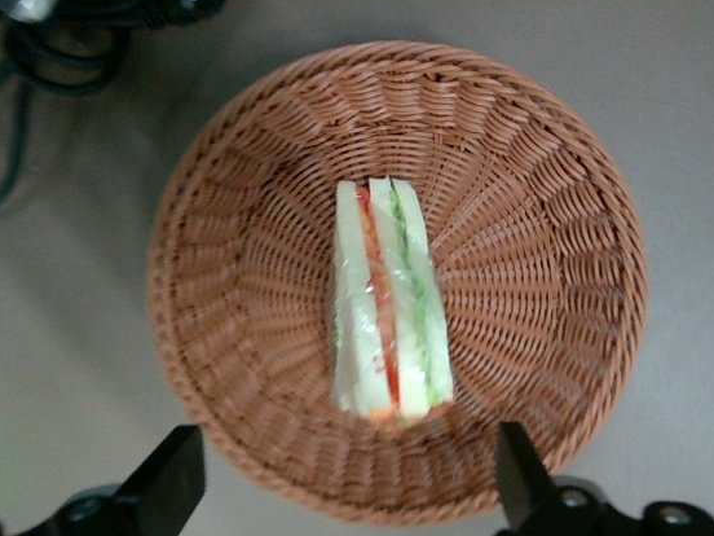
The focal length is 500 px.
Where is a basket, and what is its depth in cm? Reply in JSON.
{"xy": [541, 258], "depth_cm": 32.8}
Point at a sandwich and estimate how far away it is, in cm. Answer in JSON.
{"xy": [386, 299], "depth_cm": 25.8}
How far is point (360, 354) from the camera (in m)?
0.24
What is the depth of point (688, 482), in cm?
37.0
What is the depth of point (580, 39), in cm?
31.5
